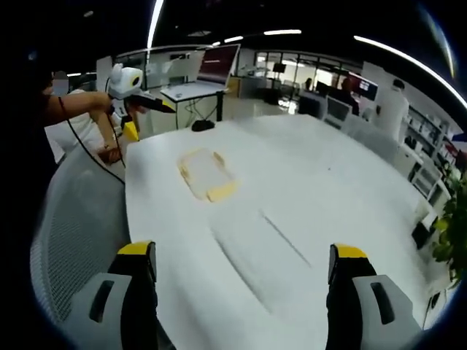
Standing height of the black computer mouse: 25 mm
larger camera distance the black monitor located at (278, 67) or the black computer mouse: the black monitor
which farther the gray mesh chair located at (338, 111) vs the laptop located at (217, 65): the gray mesh chair
